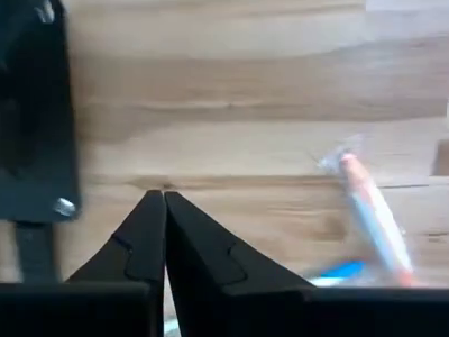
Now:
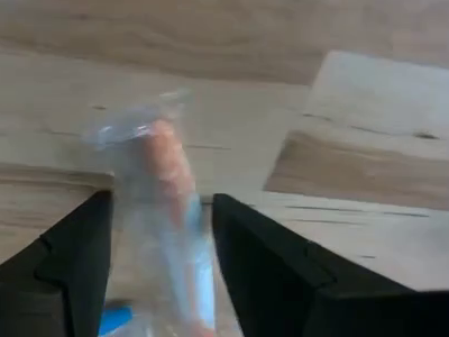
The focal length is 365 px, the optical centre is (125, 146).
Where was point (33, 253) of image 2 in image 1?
on the gripper
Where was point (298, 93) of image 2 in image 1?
[438, 120]
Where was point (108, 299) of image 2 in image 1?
[343, 257]
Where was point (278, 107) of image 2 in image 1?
[429, 128]
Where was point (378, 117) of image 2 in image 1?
out of view
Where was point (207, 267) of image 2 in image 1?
[406, 226]
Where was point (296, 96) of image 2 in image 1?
[438, 121]
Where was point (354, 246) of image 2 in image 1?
out of view
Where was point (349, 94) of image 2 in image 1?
out of view
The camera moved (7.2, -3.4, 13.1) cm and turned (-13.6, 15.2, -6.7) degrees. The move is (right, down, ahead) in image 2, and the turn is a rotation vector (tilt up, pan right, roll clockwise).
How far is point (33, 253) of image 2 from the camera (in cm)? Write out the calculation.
Match in image 1: it moves with the camera, so can't triangulate
Depth ≈ 6.7 cm
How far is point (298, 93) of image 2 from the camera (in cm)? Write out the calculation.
Match in image 1: (438, 120)
Lens distortion: too large to triangulate
Depth ≈ 9.7 cm
